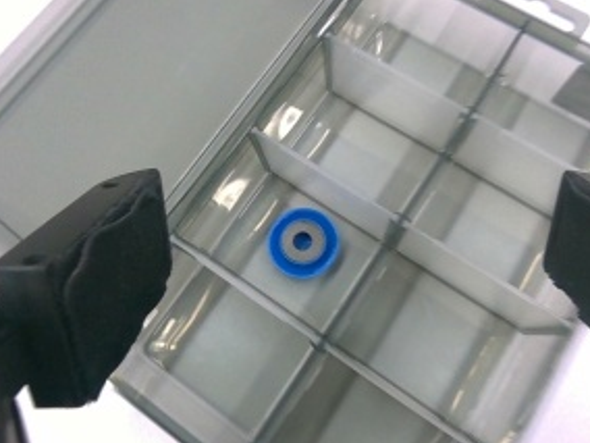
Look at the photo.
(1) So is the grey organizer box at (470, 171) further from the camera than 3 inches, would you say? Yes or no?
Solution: yes
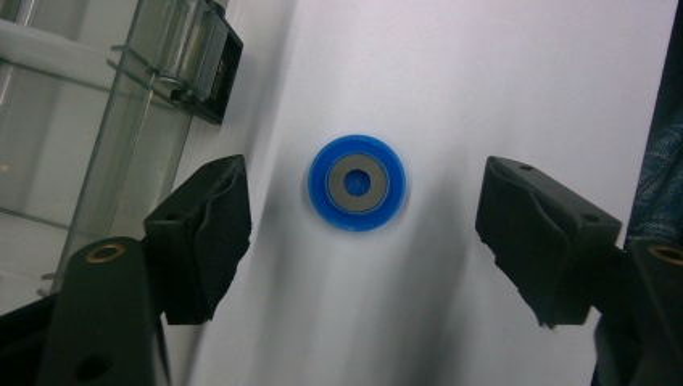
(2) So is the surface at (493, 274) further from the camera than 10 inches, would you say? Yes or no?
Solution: no
